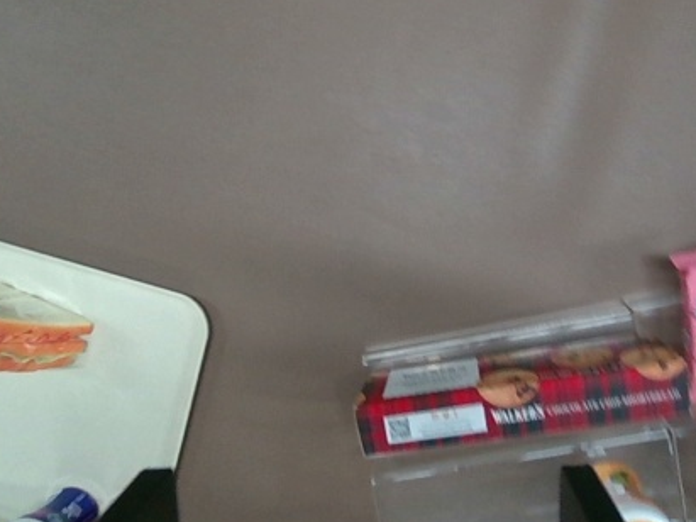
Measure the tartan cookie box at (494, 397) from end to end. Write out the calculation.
Actual size: about 23.9 cm
Opposite edges: (356, 416), (686, 371)
Size in pixels = sqrt((686 - 356)^2 + (416 - 371)^2) = 333 px
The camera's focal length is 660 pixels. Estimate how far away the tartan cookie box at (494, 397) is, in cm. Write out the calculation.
Depth = focal length * actual size / size in pixels = 660 * 23.9 / 333 = 47.4 cm
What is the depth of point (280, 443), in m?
0.598
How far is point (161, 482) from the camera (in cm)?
13.3
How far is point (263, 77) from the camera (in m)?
0.578
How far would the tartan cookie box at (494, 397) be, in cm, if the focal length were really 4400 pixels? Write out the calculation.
Depth = focal length * actual size / size in pixels = 4400 * 23.9 / 333 = 315.8 cm
